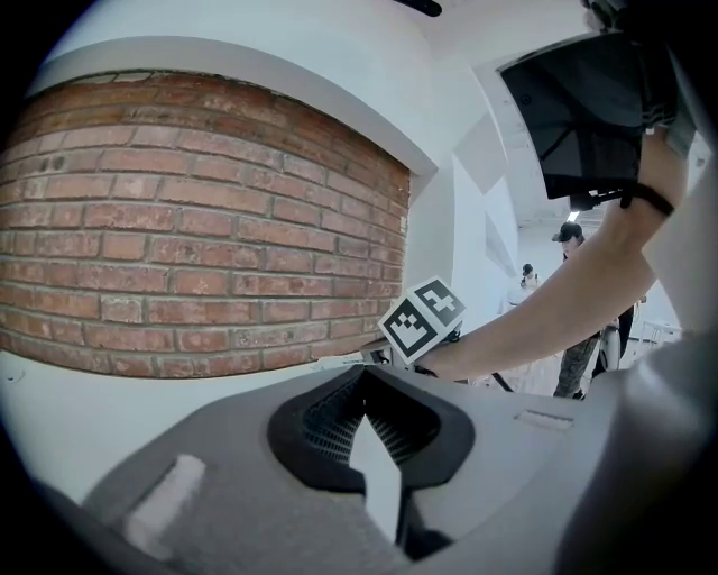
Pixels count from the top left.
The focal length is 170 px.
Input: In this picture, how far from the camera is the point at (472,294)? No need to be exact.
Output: 24 in
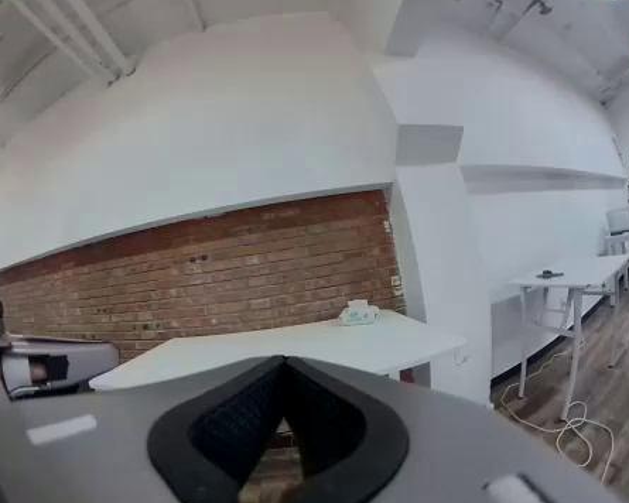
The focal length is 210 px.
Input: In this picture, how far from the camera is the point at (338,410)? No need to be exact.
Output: 3 in
